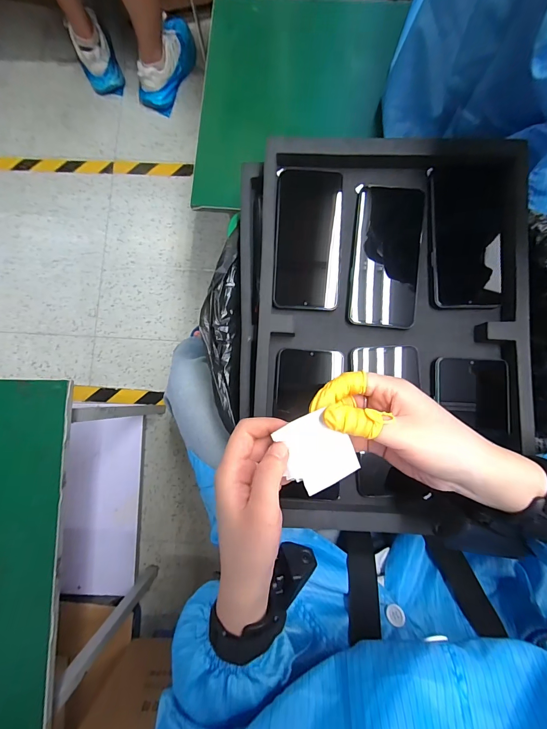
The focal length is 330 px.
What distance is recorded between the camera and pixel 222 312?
0.429 metres

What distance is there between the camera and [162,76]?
3.481 feet

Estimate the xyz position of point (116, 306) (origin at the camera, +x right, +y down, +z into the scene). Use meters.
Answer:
(-0.502, -0.186, 1.051)

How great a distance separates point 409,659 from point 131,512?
823mm

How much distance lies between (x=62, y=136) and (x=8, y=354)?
78.8cm

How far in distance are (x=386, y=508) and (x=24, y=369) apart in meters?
1.153

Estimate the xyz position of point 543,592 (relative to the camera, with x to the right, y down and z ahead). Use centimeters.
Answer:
(30.2, 25.4, 36.6)

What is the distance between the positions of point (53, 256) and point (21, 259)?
0.107 meters

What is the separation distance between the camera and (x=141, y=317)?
3.429 feet

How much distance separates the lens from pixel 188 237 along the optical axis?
3.530 feet

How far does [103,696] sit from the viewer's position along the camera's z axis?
661 mm

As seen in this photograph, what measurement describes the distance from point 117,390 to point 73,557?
45.7cm

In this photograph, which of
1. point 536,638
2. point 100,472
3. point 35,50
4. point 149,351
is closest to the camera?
point 536,638

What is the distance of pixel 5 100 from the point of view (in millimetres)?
1155

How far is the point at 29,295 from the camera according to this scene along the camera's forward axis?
106.0 cm

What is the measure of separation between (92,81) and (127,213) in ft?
1.610

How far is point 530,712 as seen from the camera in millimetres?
219

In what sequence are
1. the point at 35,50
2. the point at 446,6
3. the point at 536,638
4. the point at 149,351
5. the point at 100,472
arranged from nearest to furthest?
the point at 536,638 → the point at 446,6 → the point at 100,472 → the point at 149,351 → the point at 35,50

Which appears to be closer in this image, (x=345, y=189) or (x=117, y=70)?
(x=345, y=189)

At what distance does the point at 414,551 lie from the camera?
15.62 inches

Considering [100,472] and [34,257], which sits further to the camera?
[34,257]

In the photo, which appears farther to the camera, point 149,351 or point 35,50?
point 35,50

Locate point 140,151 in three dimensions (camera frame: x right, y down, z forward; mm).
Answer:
(-450, -719, 1109)
